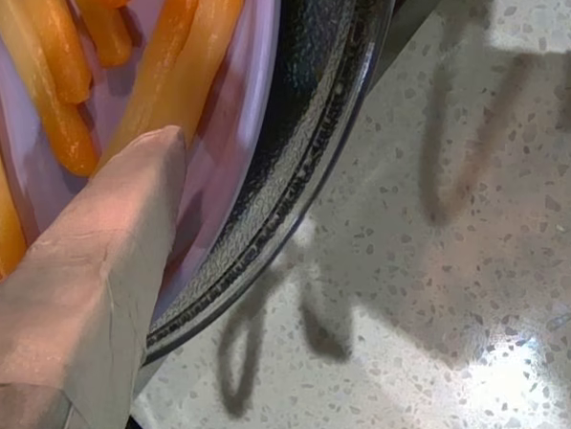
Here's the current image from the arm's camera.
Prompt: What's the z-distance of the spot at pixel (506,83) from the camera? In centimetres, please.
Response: 17.7 cm.

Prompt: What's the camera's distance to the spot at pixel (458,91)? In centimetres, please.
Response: 18.4 cm.

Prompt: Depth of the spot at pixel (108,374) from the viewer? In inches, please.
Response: 3.5 in.

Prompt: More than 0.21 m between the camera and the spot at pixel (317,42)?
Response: No.

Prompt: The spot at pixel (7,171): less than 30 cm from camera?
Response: Yes.

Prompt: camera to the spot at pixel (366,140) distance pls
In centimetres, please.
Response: 20.2 cm.

